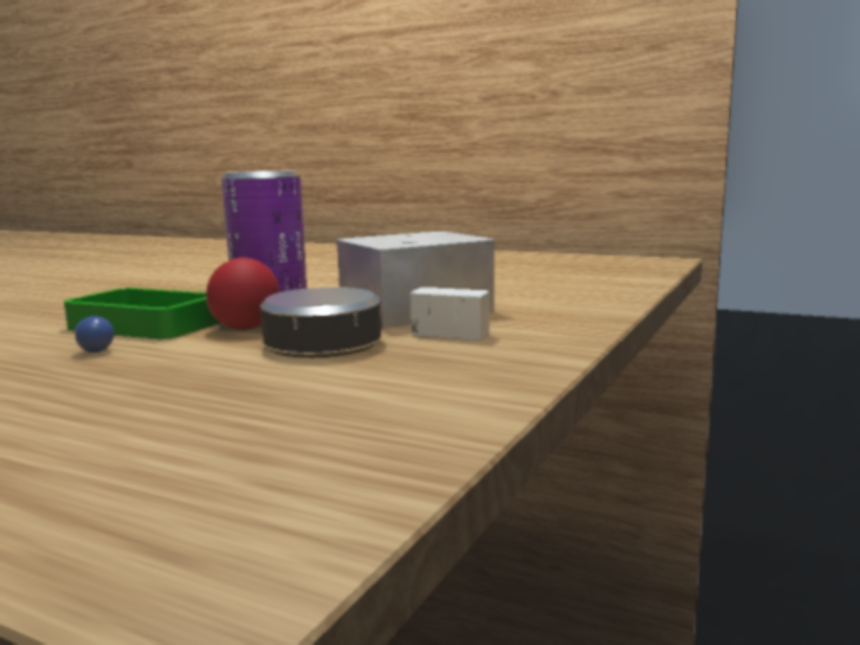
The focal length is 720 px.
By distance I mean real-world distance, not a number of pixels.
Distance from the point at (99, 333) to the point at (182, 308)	7 centimeters
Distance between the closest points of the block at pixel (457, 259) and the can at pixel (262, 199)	3 centimeters
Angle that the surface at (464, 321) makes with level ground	90°
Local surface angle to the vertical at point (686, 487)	0°
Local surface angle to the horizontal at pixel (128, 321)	90°
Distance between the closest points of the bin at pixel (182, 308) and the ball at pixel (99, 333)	3 centimeters
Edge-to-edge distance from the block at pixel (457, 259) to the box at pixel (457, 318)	2 centimeters
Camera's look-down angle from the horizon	13°
